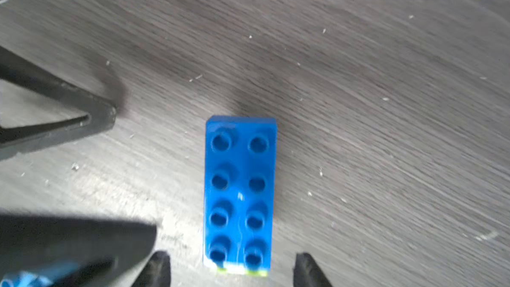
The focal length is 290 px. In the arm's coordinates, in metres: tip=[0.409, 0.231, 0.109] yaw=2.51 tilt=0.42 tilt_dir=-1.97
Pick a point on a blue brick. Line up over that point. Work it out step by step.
Blue brick: at (240, 138)
Spot straight below the gripper: (265, 222)
Error right in the image: about -0.012 m
Error up in the image: about 0.035 m
Image right, in the arm's axes = (cos(yaw), sin(yaw)) = (cos(2.51), sin(2.51)) = (-0.807, 0.590)
Image up, in the arm's axes = (-sin(yaw), cos(yaw)) = (-0.590, -0.807)
Move = error right * image right + error up * image up = -0.012 * (-0.807, 0.590) + 0.035 * (-0.590, -0.807) = (-0.011, -0.035) m
Target = tip + move = (0.409, 0.231) + (-0.011, -0.035) = (0.398, 0.196) m
Length of the move = sqrt((-0.011)^2 + (-0.035)^2) = 0.037 m
Already lined up (within 0.02 m)? 0.037 >= 0.02, so no
